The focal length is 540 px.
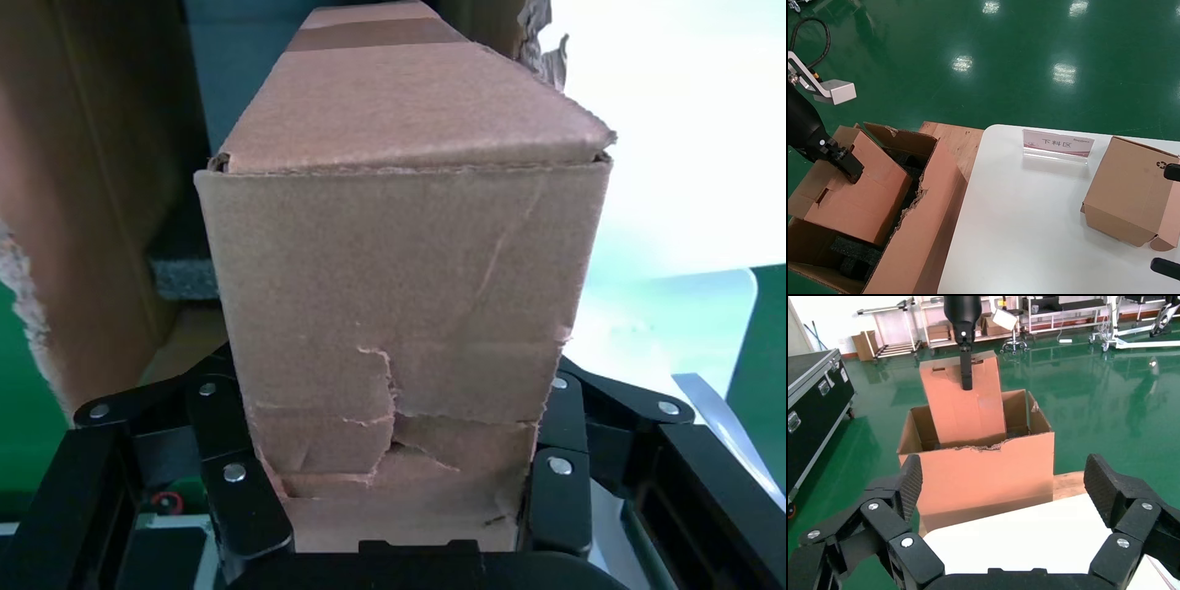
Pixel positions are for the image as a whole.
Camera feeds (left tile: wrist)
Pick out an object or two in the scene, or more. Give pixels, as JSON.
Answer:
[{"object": "box", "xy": [403, 282]}]

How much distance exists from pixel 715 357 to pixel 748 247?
0.631 m

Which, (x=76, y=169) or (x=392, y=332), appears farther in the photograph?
(x=76, y=169)

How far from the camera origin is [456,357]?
88 millimetres

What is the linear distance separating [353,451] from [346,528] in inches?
0.89

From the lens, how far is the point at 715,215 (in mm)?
514

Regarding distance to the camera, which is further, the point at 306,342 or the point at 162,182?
the point at 162,182

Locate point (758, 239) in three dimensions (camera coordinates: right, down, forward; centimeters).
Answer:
(34.2, -5.1, 53.0)

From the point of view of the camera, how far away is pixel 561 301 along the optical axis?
8.3 centimetres

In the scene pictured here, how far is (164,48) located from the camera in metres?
0.534

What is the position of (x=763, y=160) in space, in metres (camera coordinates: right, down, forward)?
(0.320, -0.117, 0.491)

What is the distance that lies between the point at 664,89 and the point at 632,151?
0.174 ft

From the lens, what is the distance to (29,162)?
0.316 meters

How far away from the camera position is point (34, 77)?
1.062ft

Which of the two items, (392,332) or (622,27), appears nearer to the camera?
(392,332)

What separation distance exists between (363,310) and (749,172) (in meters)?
0.532

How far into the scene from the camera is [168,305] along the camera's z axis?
1.710 ft

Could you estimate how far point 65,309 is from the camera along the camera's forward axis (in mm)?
347
